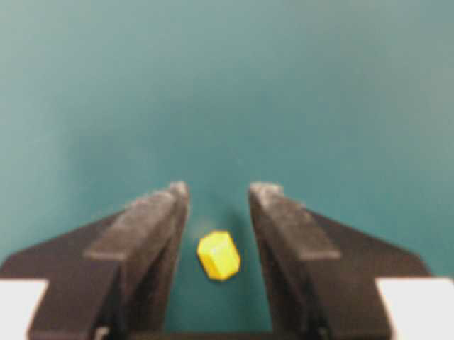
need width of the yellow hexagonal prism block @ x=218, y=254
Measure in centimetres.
I'd say 1.5 centimetres.
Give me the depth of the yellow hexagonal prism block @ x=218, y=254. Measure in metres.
0.182 metres, roughly.
